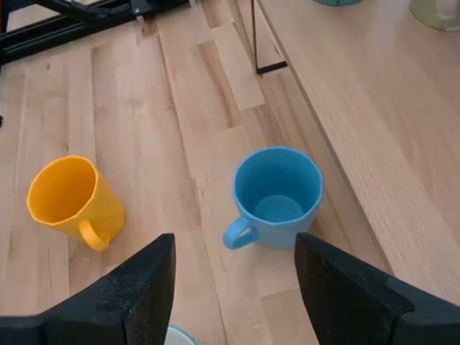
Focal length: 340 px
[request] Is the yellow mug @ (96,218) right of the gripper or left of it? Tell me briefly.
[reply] Left!
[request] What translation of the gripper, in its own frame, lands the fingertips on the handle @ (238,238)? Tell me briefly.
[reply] You'd move 0.8 inches right, 4.3 inches down and 8.0 inches forward.
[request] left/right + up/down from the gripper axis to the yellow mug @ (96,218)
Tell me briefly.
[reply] The gripper should go 5.4 inches left and 4.4 inches down.
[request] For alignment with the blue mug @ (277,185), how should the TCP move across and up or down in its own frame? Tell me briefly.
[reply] Move the gripper 2.9 inches right and 3.1 inches down.
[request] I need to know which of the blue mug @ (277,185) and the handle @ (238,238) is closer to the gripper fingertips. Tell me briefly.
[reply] The handle is the nearer one.
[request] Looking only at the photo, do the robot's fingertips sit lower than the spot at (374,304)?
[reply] No.
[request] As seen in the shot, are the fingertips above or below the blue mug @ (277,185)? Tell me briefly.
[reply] In the shot, the fingertips are below the blue mug @ (277,185).
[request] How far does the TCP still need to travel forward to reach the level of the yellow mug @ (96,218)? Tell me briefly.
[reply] 10.1 inches from the fingertips.
